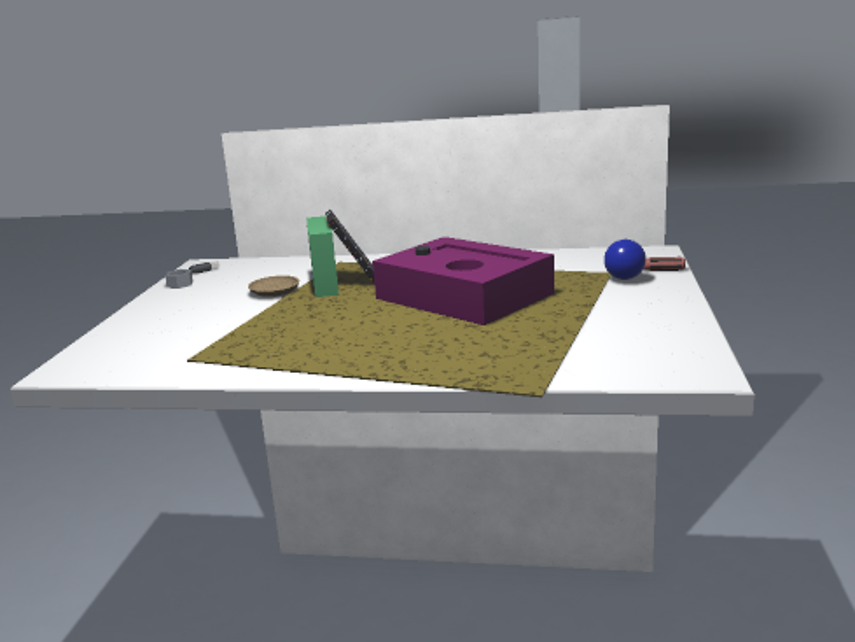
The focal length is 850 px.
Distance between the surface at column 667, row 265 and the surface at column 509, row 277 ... 27.9 cm
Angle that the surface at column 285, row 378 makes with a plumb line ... 88°
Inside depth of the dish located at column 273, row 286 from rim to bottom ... 0.9 cm
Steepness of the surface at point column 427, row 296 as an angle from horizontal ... 90°
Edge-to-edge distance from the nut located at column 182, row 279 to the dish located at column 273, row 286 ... 12.2 cm
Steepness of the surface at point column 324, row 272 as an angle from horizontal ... 89°
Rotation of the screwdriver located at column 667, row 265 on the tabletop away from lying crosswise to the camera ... 9°
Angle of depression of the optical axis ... 20°
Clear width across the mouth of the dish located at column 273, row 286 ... 7.1 cm
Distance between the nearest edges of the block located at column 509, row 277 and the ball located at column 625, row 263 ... 8.6 cm
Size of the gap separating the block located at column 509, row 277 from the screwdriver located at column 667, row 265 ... 13.9 cm
